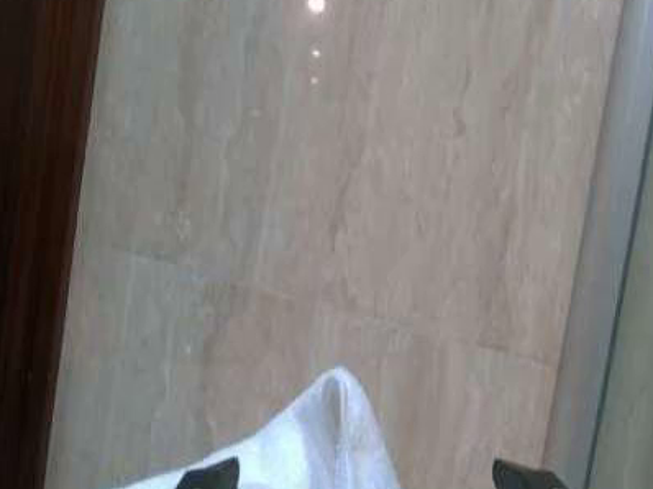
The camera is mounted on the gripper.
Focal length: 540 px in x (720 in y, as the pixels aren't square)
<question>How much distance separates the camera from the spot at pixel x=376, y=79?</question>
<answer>52.7 cm.</answer>
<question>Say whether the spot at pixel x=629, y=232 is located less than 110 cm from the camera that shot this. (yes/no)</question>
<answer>Yes.</answer>
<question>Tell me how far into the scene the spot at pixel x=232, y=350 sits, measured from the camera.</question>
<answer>51.9 cm.</answer>
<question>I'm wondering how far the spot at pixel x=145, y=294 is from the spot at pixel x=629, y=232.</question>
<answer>46.3 cm.</answer>
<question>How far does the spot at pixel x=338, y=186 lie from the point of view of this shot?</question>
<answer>52.5 cm.</answer>
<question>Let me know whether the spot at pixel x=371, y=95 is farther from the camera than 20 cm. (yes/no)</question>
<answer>Yes.</answer>
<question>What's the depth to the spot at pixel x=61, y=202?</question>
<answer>49.8 cm.</answer>
